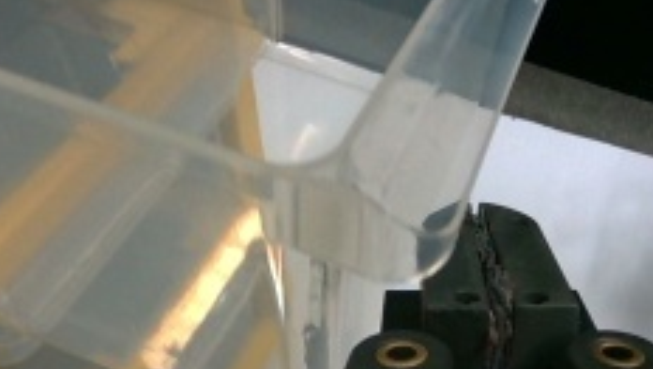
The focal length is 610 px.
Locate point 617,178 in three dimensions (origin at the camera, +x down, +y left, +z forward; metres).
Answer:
(-0.005, -0.227, 0.452)

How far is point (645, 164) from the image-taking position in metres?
0.460

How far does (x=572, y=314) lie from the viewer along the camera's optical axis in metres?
0.078

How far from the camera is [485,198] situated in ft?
1.446

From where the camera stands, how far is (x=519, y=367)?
79mm

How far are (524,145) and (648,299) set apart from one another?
15.7 centimetres

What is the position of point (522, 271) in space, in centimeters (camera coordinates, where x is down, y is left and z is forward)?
(1.3, -2.9, 8.7)

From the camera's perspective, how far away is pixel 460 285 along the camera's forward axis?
0.282 feet

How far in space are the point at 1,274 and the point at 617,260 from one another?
1.274 ft

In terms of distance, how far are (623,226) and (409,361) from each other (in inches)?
15.97

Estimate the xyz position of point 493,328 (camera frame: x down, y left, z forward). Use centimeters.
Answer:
(1.9, -2.3, 7.9)

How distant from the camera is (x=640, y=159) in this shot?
0.464m

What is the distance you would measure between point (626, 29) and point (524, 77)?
27.3cm

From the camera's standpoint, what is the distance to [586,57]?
132.6 centimetres

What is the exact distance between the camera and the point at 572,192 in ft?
1.451

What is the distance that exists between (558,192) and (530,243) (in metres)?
0.371

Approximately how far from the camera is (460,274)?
8.9 cm
